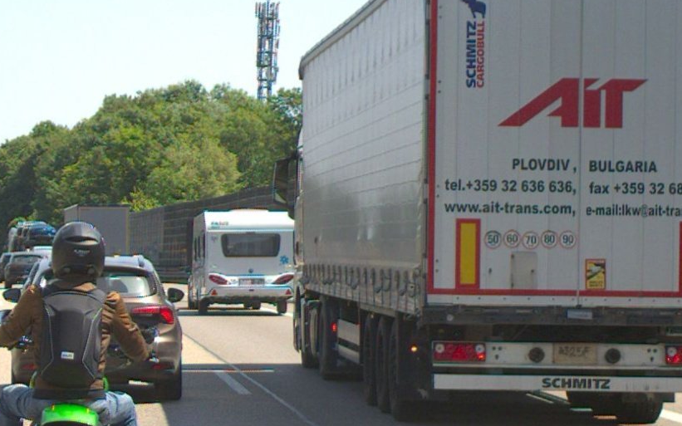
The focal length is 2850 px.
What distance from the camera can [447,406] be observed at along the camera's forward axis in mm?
25301

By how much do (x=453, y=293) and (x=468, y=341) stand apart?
2.20 m

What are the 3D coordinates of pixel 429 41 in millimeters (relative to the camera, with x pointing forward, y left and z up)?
(24771, -769, 1470)

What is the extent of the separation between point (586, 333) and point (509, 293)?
5628 millimetres

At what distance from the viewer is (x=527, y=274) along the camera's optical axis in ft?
74.6

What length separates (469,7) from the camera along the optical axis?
889 inches

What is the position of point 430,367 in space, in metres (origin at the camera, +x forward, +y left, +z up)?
(25.03, -0.79, -1.35)

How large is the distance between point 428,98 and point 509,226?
2.63 meters

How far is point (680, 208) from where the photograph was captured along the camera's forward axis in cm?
2287

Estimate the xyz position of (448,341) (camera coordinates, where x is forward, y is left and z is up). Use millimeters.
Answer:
(25007, -941, -1119)

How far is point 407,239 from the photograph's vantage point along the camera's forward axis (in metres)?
26.4

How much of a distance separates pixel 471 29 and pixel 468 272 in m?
1.96

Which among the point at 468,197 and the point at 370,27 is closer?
the point at 468,197

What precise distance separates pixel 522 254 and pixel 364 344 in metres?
10.5

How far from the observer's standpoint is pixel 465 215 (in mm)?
22551

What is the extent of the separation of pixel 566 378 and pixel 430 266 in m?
2.18

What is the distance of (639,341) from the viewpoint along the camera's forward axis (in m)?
24.2

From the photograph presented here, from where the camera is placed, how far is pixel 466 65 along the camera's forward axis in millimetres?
22852

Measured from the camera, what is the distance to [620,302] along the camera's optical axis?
2289 centimetres
